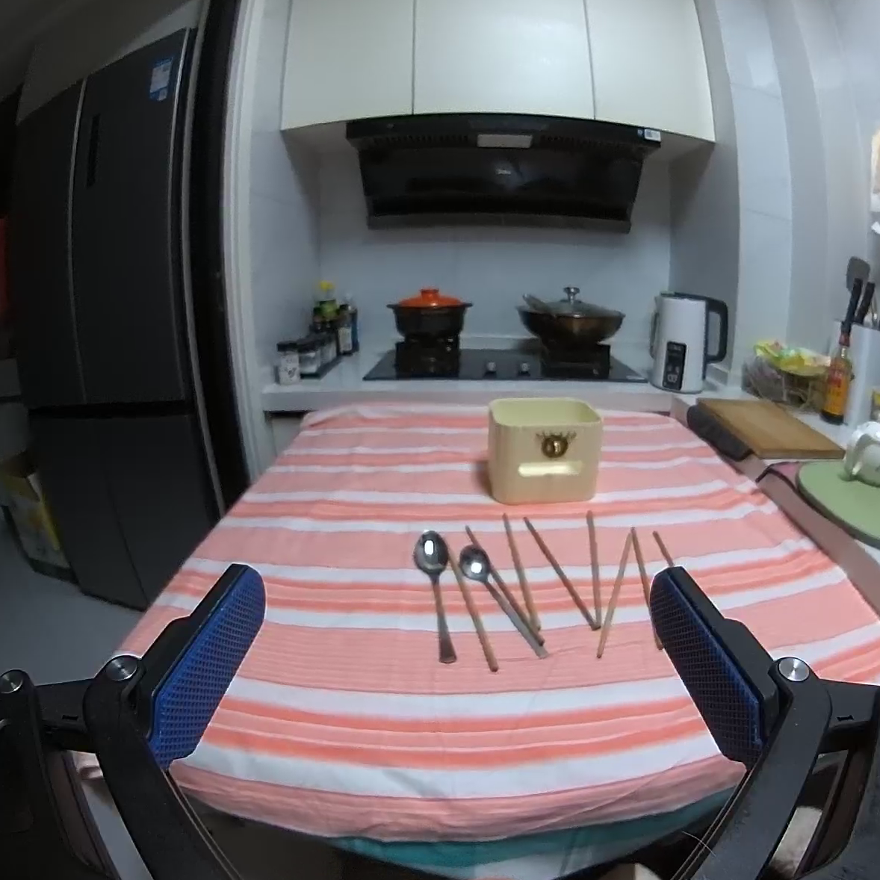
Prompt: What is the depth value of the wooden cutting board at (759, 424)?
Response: 0.775 metres

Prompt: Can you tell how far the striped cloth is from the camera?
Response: 0.311 metres

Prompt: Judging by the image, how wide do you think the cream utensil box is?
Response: 0.166 metres

